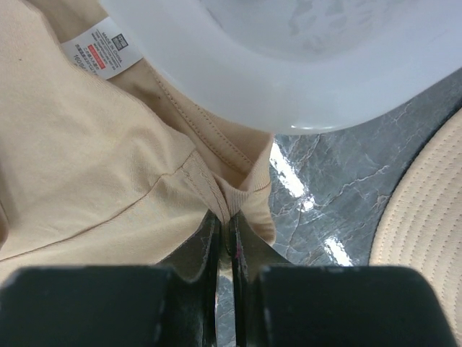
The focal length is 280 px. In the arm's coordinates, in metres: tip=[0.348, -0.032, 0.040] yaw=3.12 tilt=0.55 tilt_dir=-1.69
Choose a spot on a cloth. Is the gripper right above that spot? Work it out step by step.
Cloth: at (116, 165)
Where the gripper would land: (226, 213)
Error right in the picture ≈ -0.055 m
Error up in the picture ≈ 0.026 m
Picture right, in the arm's axes = (cos(yaw), sin(yaw)) = (cos(3.12), sin(3.12)) = (-1.000, 0.022)
Picture up, in the arm's axes = (-sin(yaw), cos(yaw)) = (-0.022, -1.000)
Move = error right · picture right + error up · picture up = -0.055 · (-1.000, 0.022) + 0.026 · (-0.022, -1.000) = (0.054, -0.027) m
Goal = tip + move = (0.348, -0.032) + (0.054, -0.027) = (0.402, -0.059) m
Length of the move = √(0.054² + (-0.027)²) = 0.060 m
Lined up (within 0.02 m)? 0.060 ≥ 0.02, so no
